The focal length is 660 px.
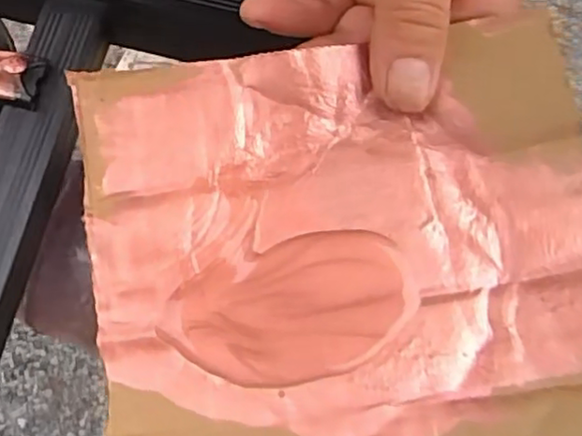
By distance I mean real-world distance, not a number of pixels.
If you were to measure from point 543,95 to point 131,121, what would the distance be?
12.9 centimetres

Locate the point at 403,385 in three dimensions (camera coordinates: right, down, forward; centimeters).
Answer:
(3.1, 4.8, 20.2)

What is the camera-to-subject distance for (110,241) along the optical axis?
0.21 m

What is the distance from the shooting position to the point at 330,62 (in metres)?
0.22

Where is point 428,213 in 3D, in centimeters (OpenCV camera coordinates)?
(4.2, -0.2, 21.5)

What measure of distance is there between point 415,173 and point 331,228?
3.2 centimetres

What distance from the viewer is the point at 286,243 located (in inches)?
8.43

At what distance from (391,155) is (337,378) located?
0.07 metres

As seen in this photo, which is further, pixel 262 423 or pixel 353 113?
pixel 353 113

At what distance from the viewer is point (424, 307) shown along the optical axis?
208mm

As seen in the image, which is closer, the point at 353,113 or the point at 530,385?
the point at 530,385

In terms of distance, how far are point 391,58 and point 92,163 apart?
0.329ft

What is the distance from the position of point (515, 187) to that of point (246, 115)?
0.09 metres

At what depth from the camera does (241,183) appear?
0.22m

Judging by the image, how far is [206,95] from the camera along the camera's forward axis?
0.22 meters

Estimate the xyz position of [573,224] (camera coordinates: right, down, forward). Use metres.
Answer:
(0.081, 0.001, 0.208)

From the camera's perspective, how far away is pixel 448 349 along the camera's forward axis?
203 millimetres

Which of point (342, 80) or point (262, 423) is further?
point (342, 80)

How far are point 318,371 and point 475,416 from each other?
0.04m

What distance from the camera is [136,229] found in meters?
0.21

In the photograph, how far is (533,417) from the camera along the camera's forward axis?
196 mm
